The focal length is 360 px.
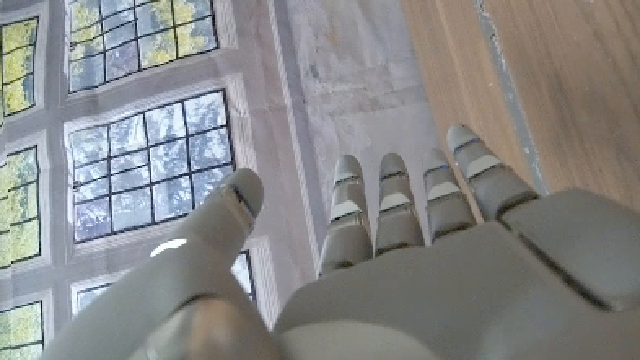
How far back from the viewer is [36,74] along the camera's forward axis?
2.094 ft

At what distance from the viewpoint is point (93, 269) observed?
1.835 ft

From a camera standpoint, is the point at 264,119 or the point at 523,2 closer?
the point at 523,2

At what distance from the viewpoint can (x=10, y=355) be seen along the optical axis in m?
0.597

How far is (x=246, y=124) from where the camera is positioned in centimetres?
54.0

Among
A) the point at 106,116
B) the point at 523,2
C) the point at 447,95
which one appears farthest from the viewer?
the point at 106,116

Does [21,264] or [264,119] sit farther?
[21,264]

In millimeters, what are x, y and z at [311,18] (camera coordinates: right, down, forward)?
(-11, -231, 553)

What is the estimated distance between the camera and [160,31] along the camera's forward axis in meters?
0.590

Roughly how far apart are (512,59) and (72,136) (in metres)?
0.641

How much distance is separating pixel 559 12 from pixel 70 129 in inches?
26.63

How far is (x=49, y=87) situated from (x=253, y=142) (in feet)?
1.245

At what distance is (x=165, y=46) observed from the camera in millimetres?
584

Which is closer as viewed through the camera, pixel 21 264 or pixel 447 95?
pixel 447 95

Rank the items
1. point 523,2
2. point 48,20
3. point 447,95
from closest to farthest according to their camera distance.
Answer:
point 523,2, point 447,95, point 48,20

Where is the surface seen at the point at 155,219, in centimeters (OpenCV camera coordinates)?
(-23.8, 5.1, 54.6)

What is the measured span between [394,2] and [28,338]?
727 mm

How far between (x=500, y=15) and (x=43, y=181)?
684 millimetres

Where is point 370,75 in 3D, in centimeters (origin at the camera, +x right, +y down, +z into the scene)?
(7.6, -14.3, 52.8)

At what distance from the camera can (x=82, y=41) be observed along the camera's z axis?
0.628 m

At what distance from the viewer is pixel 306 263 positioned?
502 millimetres

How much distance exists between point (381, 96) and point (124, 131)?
401mm

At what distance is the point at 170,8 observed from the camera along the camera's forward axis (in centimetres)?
59.3
